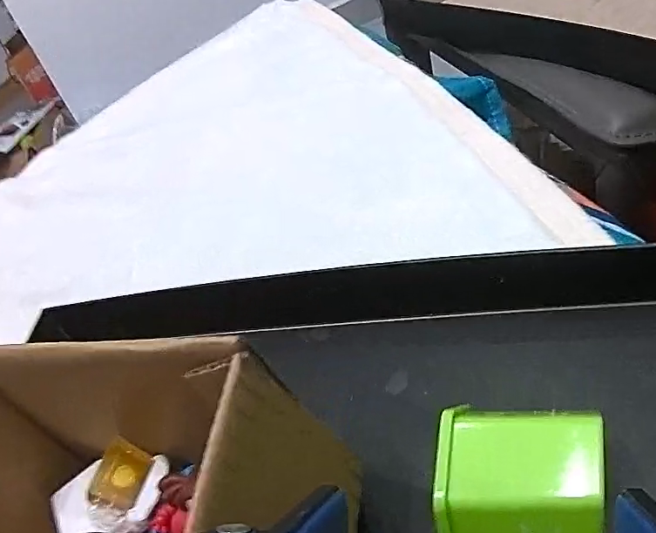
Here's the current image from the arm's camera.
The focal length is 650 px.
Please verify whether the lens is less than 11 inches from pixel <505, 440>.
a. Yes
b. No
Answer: a.
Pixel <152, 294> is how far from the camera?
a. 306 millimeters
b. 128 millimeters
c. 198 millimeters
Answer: a.
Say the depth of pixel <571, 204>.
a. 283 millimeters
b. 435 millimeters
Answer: a.
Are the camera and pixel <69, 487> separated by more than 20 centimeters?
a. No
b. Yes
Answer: b.
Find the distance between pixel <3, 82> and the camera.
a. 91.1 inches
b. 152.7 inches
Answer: a.
